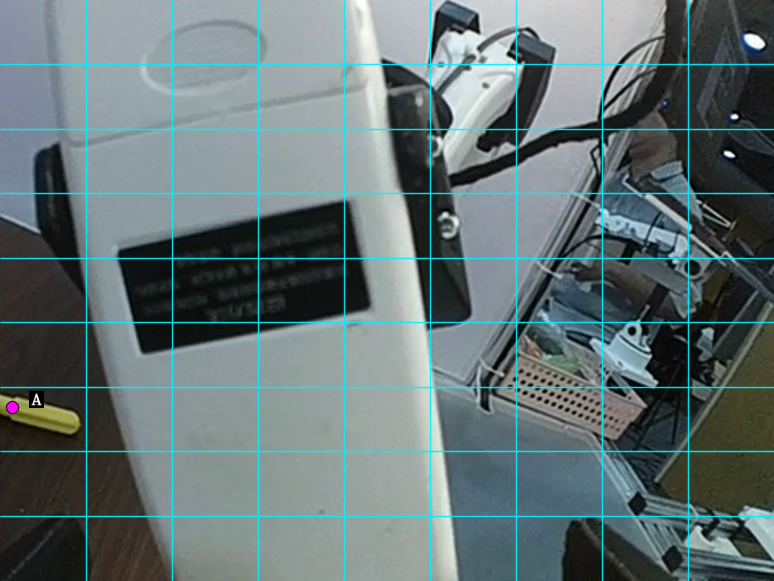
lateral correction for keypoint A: Left by 243 millimeters
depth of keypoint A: 403 millimeters
